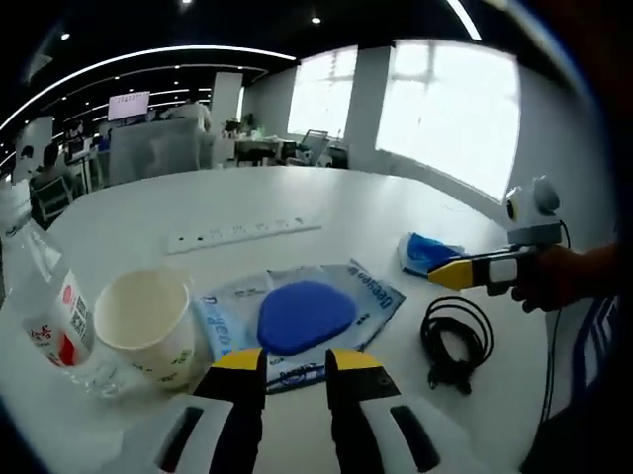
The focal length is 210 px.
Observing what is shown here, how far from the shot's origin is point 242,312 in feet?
0.664

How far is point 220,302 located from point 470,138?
2439 millimetres

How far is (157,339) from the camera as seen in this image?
96mm

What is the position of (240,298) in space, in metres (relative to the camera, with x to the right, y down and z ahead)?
(-0.073, 0.053, 0.217)

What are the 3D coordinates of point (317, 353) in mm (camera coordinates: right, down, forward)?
(10, 97, 180)

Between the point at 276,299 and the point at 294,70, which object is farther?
the point at 294,70

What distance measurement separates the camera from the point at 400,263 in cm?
33.5

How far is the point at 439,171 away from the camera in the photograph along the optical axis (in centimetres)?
183.5

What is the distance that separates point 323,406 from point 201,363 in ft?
0.369

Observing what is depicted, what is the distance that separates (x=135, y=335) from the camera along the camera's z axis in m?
0.115

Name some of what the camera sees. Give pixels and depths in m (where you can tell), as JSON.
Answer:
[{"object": "clear packet", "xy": [368, 293]}, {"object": "paper cup", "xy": [147, 321]}, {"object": "white power strip", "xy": [242, 234], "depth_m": 0.357}, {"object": "coiled black cable", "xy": [456, 337]}, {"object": "plastic bottle", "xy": [54, 326]}, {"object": "white table", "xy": [297, 203], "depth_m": 0.503}]

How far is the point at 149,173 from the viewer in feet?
2.363

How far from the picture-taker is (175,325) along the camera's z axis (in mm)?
110

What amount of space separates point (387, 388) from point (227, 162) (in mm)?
3384

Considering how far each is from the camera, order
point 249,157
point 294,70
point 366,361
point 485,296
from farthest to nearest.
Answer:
point 294,70
point 249,157
point 485,296
point 366,361

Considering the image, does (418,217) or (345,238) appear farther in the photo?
(418,217)

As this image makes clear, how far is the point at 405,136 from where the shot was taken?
2.102 metres

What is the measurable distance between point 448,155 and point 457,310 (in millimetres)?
2247
